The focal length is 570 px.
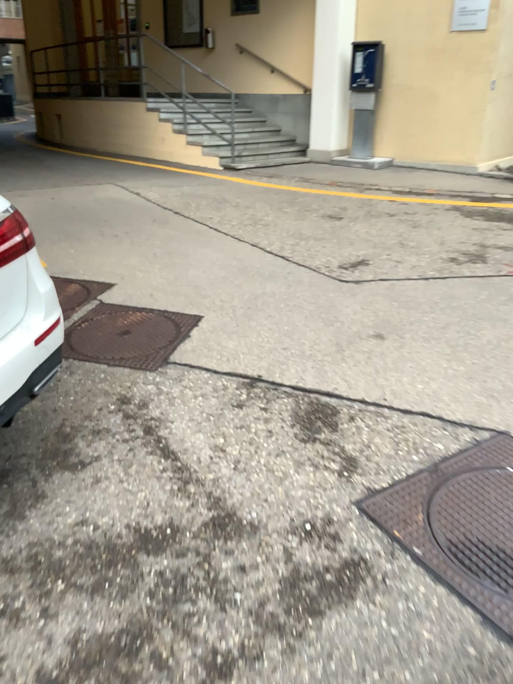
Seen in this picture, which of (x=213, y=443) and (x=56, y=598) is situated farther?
(x=213, y=443)

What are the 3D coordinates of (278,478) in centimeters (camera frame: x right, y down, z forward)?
(8, 54, 213)

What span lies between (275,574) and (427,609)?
444 mm

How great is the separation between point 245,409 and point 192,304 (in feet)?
4.09

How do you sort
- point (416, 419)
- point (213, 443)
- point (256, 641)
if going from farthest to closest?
point (416, 419) → point (213, 443) → point (256, 641)

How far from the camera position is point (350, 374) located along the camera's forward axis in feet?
9.36

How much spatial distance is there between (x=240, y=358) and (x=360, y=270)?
1.75 m

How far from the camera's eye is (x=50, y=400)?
2.60 meters

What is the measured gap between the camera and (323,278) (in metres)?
4.18

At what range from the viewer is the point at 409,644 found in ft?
4.98

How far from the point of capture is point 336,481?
6.98 feet

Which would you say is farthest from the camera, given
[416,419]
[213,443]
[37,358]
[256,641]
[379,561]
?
[416,419]

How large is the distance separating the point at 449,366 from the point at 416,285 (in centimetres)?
124

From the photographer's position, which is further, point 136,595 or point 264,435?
point 264,435

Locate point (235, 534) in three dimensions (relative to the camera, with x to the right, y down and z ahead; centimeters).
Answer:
(-7, 65, 187)

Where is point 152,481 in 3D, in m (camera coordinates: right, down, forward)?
(-0.38, 0.54, 2.11)

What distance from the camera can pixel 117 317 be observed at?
3416 mm

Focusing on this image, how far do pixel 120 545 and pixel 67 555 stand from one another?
0.53 ft

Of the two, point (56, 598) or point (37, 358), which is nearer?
point (56, 598)

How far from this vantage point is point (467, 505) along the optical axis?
2016 mm

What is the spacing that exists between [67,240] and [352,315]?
2577 mm

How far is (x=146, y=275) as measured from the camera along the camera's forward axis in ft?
13.5

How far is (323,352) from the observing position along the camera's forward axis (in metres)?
3.06
